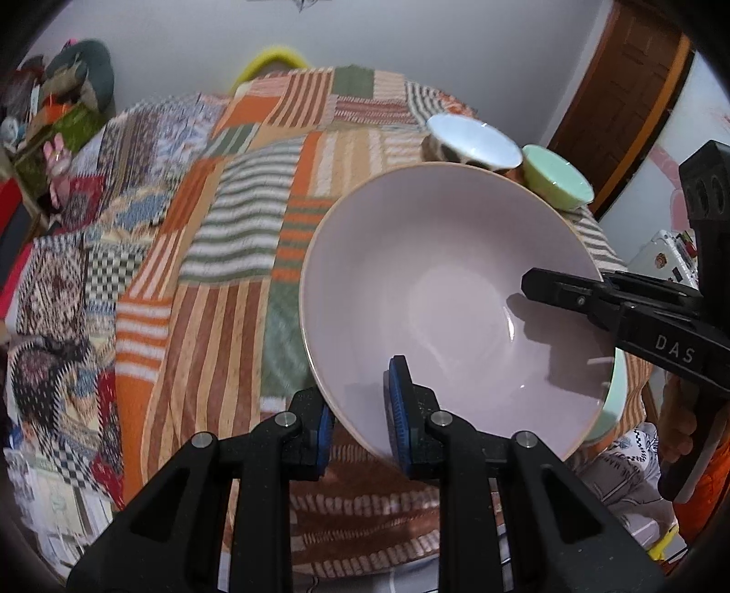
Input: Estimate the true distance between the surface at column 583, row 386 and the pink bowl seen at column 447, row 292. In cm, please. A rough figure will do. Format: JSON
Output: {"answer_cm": 10}
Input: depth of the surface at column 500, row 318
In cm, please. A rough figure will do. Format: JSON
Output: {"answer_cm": 15}
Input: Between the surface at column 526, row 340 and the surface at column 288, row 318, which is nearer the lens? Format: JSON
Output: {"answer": "surface at column 526, row 340"}
